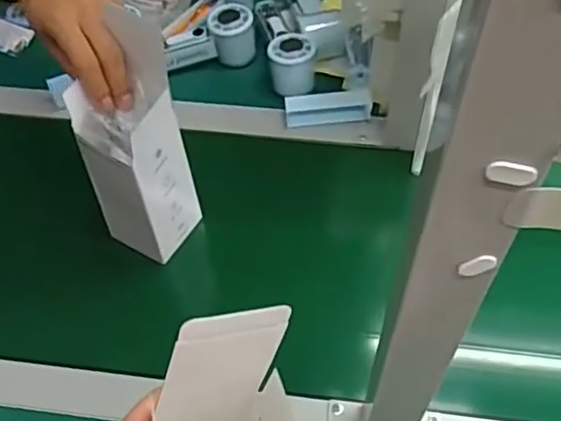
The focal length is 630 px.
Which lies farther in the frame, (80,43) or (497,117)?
(80,43)

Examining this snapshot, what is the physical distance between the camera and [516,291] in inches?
46.16

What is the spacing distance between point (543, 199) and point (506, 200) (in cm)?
1.3

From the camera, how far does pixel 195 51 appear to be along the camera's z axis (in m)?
0.786

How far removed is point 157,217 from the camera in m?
0.596

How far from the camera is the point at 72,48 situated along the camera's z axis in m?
0.522

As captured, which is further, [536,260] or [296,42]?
[536,260]

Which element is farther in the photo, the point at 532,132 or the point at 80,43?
the point at 80,43

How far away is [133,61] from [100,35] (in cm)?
3.4

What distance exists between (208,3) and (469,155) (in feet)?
2.227

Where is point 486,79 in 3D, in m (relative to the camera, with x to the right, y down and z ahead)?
(0.063, -0.040, 0.192)

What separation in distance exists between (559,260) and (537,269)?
4.3 centimetres

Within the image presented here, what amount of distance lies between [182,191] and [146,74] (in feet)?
0.433

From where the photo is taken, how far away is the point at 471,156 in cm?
22.2

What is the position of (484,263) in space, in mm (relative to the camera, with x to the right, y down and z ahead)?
(89, 23, 274)

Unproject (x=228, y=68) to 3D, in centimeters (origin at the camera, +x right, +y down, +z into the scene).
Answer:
(-6.9, -18.6, 82.3)

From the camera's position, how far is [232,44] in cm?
78.3

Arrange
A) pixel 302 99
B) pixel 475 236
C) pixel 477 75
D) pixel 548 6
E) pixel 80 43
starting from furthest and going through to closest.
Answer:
1. pixel 302 99
2. pixel 80 43
3. pixel 475 236
4. pixel 477 75
5. pixel 548 6

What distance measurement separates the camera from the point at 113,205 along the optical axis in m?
0.613

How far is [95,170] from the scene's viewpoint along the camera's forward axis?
0.583m

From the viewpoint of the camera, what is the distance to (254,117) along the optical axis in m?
0.749

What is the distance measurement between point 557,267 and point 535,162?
100.1 centimetres

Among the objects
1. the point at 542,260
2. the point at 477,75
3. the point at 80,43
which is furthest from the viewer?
the point at 542,260
